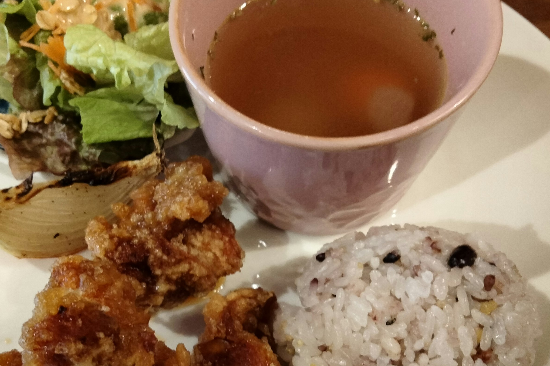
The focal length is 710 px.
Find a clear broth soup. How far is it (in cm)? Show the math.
Location: (327, 60)
Edge pixels: (209, 52), (445, 68)
Apparent size = √((445 − 209)² + (68 − 52)²) = 237 px
Real size ≈ 7.5 cm
Depth = focal length × real size ÷ apparent size = 710 × 7.5 ÷ 237 = 22.5 cm
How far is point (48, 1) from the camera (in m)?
0.244
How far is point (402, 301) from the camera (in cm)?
19.6
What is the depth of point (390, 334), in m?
0.192
